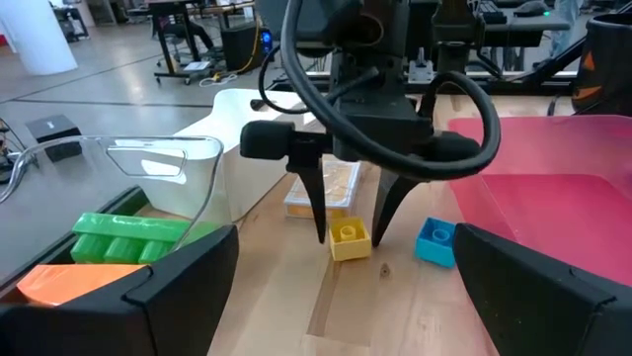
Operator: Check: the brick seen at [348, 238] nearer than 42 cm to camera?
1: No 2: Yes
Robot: 2: Yes
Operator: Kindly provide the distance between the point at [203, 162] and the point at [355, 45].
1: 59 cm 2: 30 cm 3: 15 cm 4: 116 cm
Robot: 3: 15 cm
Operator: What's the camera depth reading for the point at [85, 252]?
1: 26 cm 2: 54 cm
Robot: 1: 26 cm
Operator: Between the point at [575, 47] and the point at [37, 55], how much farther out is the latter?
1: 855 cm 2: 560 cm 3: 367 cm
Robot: 3: 367 cm
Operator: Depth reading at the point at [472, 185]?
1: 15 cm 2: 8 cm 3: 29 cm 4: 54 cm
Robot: 3: 29 cm
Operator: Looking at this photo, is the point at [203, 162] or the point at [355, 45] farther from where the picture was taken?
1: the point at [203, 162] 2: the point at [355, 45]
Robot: 1: the point at [203, 162]
